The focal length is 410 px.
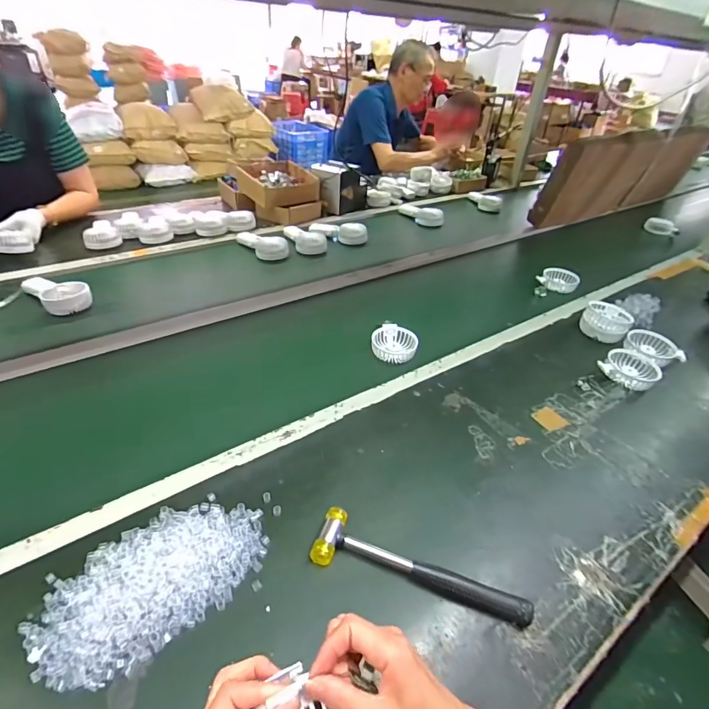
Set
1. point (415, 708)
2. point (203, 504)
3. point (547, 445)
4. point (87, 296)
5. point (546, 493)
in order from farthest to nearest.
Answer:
point (87, 296), point (547, 445), point (546, 493), point (203, 504), point (415, 708)

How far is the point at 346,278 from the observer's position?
3.352 ft

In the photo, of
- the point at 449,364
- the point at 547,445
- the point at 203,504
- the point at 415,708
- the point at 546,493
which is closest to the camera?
the point at 415,708

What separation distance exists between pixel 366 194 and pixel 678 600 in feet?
5.03

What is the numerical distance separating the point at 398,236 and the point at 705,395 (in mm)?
966

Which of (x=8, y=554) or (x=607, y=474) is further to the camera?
(x=607, y=474)

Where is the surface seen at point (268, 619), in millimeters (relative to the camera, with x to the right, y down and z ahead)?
(-87, 270, 417)

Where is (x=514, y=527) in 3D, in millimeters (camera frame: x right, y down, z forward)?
(203, 218, 518)

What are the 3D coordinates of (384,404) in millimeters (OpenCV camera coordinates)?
(49, 82, 664)

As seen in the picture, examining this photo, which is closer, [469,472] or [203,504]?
[203,504]

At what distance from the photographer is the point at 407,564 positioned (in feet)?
1.48

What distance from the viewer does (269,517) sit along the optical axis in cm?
49.5

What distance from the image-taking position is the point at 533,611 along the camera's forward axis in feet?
1.41

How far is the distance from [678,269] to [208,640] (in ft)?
5.10

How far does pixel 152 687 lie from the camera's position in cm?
36.4

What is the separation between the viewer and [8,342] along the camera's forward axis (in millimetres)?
916

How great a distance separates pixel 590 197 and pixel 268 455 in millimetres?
1440

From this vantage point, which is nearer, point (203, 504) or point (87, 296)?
point (203, 504)

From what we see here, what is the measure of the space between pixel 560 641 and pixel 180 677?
37.4cm

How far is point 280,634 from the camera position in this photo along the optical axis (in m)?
0.41

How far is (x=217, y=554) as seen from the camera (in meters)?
0.45

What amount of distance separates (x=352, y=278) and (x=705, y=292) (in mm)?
1042

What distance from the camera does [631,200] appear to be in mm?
1748
